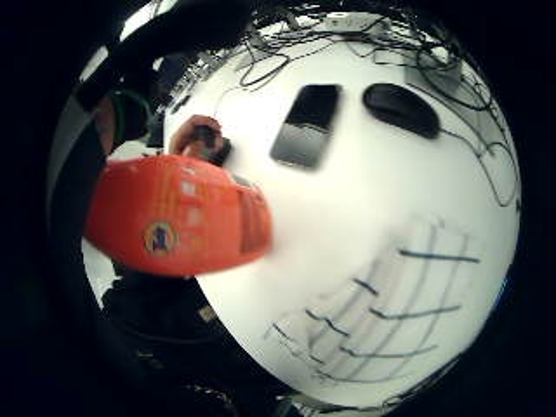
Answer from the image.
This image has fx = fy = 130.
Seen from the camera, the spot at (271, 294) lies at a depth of 13.3 cm.
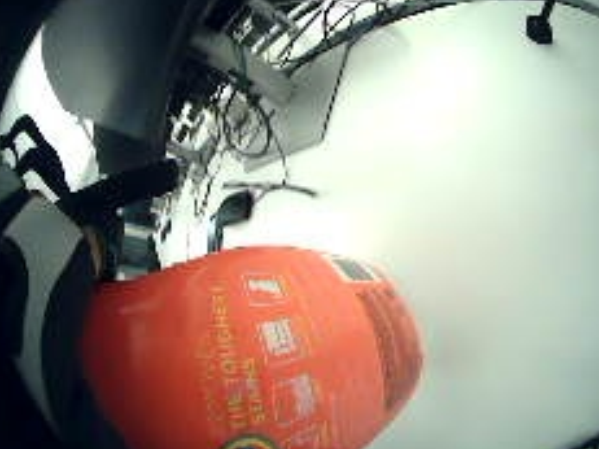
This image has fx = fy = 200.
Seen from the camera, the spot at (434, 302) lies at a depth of 12.0 cm.
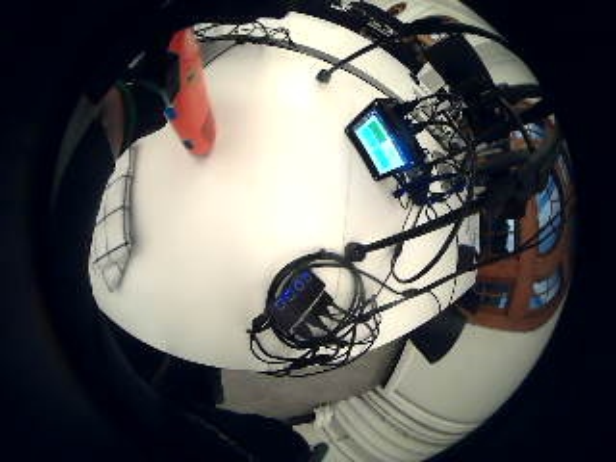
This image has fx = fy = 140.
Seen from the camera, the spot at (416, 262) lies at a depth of 32.0 cm.
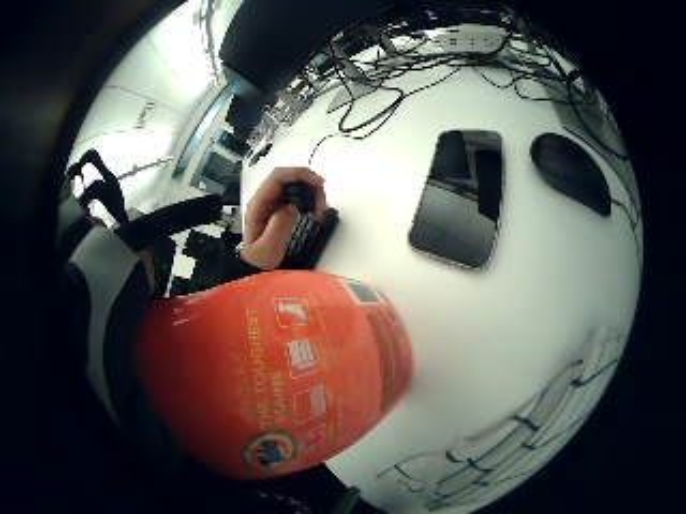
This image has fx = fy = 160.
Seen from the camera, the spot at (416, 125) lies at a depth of 18.8 cm.
